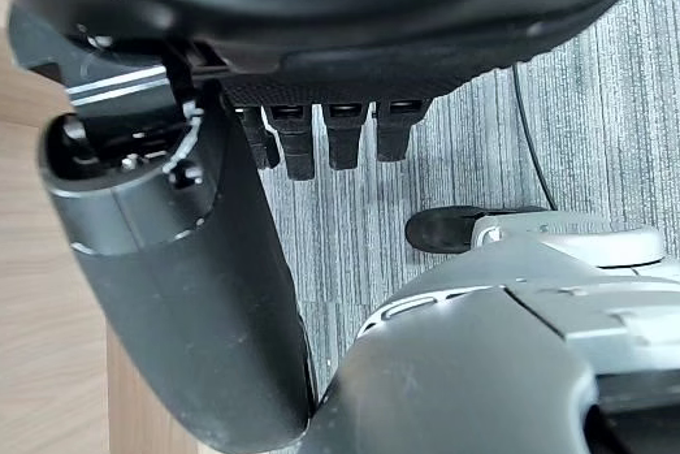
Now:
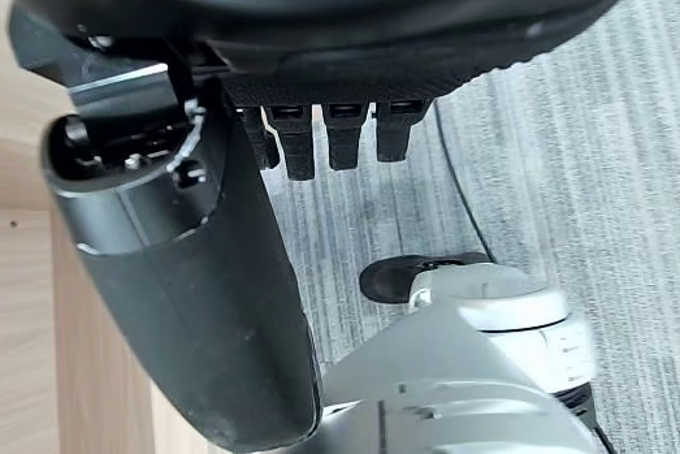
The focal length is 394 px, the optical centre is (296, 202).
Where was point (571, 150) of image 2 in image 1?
[658, 101]
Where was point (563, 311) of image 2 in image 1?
[659, 252]
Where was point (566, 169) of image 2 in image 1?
[650, 123]
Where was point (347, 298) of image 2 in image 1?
[391, 246]
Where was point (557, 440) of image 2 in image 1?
out of view
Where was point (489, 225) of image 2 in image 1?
[555, 179]
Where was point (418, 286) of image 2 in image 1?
[483, 227]
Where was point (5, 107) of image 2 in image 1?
hidden
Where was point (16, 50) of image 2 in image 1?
on the gripper
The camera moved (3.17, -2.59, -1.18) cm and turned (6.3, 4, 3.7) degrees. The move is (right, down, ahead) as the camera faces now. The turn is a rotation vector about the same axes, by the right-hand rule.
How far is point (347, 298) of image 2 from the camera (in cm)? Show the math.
Match in image 1: (391, 246)
Lens distortion: small
Corrected for the turn = (391, 246) rotated by (-6.3, -4, -3.7) degrees = (368, 284)
Disparity in x = 368 − 347 = 21 px
Pixels from centre = 368 − 296 = 72 px
Depth = (focal length × move right − pixels from centre × move ahead) / disparity = (394 × 3.17 − 72 × (-1.18)) / 21 = (1248.98 − (-84.96)) / 21 = 1333.94 / 21 = 63.5 cm
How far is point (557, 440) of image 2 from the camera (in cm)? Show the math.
Match in image 1: out of view, so can't triangulate
Estimated depth ≈ 10.7 cm
